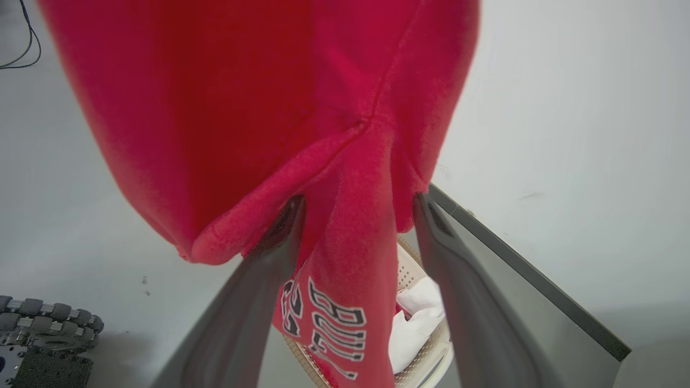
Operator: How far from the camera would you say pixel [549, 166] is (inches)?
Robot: Approx. 18.4 in
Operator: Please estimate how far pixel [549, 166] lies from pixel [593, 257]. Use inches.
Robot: Approx. 6.9 in
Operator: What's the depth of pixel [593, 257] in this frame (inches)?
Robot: Approx. 17.7 in
